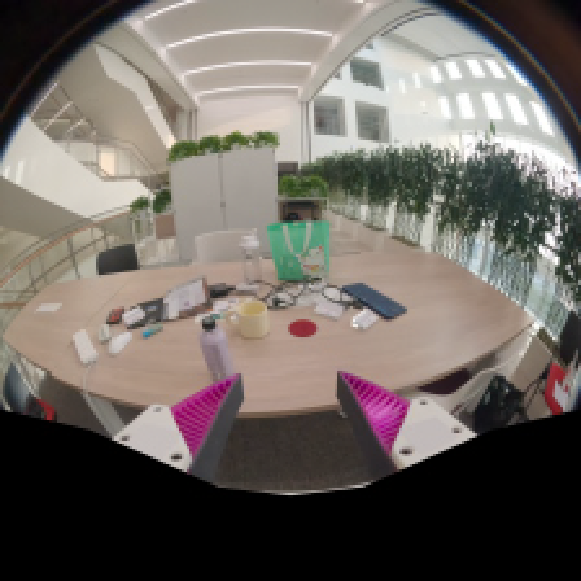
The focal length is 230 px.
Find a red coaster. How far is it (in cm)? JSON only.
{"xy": [302, 328], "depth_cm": 72.8}
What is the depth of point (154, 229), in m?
3.04
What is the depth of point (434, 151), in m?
2.12
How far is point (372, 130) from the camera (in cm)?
519.3
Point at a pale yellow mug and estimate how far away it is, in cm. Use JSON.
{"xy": [250, 320], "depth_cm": 64.8}
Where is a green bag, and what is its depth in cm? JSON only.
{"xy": [299, 250], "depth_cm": 100.0}
